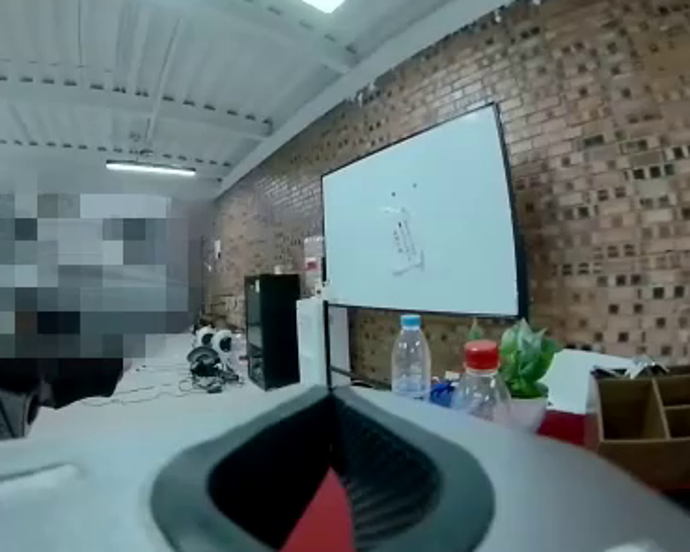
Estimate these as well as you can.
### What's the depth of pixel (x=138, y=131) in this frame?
Approximately 278.0 centimetres

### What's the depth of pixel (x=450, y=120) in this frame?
Approximately 116.1 centimetres

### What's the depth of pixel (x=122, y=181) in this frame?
Approximately 353.2 centimetres

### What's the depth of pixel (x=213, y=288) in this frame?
Approximately 459.3 centimetres

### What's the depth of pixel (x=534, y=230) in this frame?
Approximately 120.4 centimetres

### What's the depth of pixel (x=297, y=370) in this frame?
Approximately 260.0 centimetres

